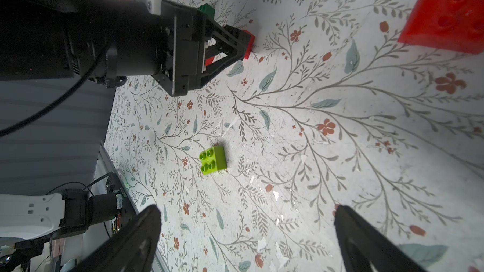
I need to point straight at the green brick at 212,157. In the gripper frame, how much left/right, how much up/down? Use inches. Left 2.2 inches and down 3.1 inches
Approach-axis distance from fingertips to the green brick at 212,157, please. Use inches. 5.5 inches
